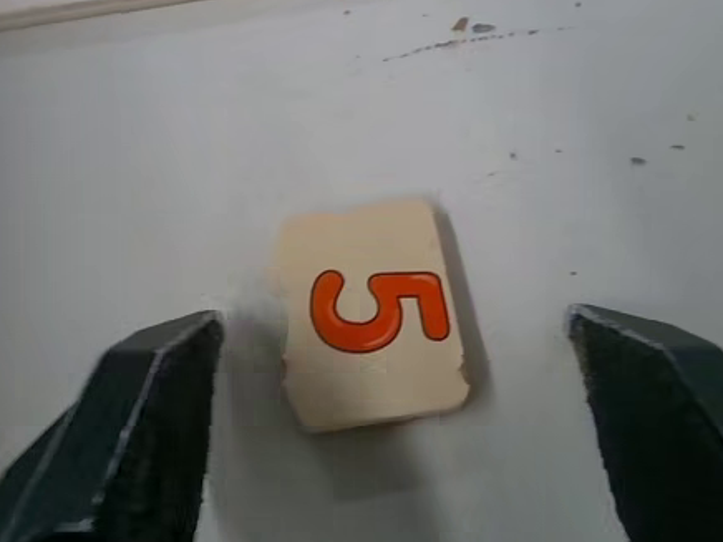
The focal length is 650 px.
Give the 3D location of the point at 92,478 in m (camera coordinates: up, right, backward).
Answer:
(-0.020, -0.026, -0.060)

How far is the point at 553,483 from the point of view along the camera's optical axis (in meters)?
0.094

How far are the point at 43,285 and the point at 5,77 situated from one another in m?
0.048

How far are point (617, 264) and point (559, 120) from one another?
0.096ft

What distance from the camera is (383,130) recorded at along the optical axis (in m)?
0.119

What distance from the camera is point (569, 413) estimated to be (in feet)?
0.322

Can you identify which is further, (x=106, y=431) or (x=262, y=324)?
(x=262, y=324)

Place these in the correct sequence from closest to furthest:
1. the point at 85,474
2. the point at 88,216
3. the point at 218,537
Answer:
the point at 85,474
the point at 218,537
the point at 88,216

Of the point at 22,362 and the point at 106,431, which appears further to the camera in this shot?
the point at 22,362

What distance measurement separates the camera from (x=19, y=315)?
0.106m

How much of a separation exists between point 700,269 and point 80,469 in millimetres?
97

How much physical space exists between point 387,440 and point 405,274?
0.027 meters

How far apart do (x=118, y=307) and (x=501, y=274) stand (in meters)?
0.064

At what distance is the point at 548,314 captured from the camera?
105 mm

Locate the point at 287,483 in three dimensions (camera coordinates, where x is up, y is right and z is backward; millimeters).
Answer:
(-32, -11, -95)

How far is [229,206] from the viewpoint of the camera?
0.113 m

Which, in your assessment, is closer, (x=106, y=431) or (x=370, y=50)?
(x=106, y=431)

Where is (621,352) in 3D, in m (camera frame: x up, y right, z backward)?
(-0.011, 0.036, -0.092)

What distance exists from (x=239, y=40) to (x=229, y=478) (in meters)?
0.083

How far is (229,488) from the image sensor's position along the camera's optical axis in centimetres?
9.4

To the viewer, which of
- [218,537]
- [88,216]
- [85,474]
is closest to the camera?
[85,474]

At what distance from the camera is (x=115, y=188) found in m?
0.115

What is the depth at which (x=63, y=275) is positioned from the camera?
10.8 cm
